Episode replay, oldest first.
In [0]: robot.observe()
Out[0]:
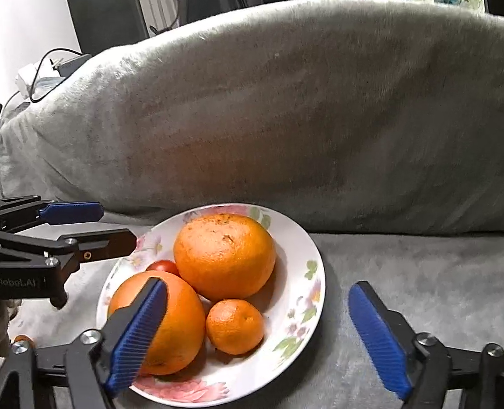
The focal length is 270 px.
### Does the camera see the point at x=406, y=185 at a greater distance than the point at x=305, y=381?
yep

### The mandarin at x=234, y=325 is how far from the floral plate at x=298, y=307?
They're about 4.2 centimetres apart.

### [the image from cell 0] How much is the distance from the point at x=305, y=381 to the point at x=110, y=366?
I'd say 12.6 centimetres.

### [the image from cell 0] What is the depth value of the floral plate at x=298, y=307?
Looks like 16.2 centimetres.

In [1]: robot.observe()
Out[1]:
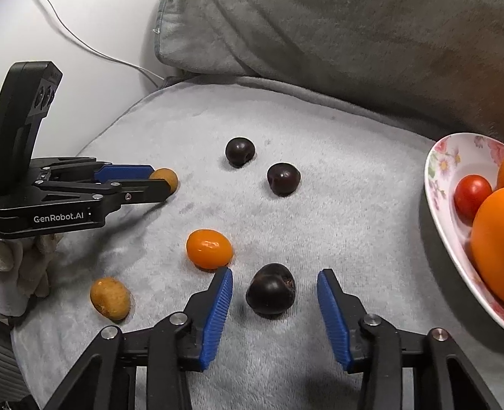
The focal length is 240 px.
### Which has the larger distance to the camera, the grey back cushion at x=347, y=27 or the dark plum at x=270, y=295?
I'd go with the grey back cushion.

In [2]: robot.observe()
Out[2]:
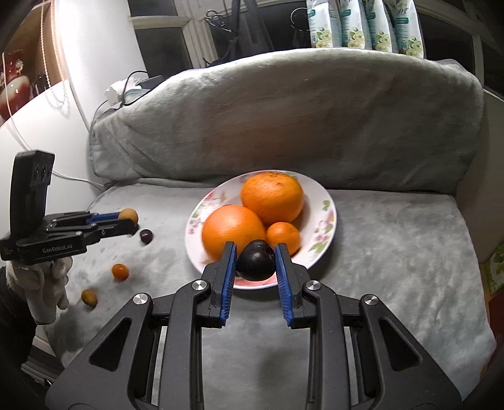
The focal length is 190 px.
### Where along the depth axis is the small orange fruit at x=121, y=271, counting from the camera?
21.6 centimetres from the camera.

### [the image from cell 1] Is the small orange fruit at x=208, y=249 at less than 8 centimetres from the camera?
nope

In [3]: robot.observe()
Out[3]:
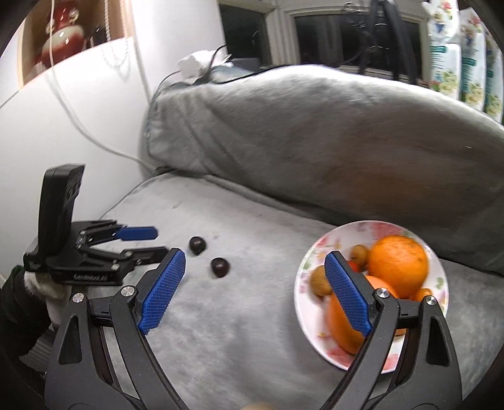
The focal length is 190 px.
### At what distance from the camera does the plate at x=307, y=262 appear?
The depth is 18.8 centimetres.

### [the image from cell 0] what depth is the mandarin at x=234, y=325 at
Close to 14.8 centimetres.

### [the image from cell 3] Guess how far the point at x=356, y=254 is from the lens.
Maybe 18.4 centimetres.

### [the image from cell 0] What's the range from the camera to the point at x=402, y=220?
Around 20.1 centimetres.

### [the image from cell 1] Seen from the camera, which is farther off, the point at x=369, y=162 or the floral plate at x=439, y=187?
It's the point at x=369, y=162.

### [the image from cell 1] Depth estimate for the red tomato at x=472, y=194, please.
About 10.6 centimetres from the camera.

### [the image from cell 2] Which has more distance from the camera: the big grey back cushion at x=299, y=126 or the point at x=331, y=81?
The big grey back cushion at x=299, y=126 lies farther out.

